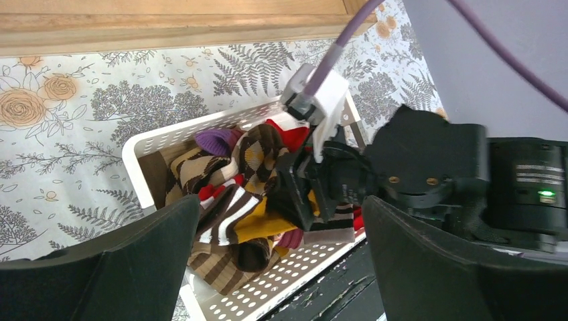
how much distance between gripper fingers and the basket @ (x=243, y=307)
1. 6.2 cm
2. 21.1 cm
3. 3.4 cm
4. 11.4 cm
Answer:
2.
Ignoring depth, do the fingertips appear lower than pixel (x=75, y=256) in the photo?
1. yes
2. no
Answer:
2.
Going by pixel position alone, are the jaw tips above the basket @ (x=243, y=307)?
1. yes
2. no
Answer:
1.
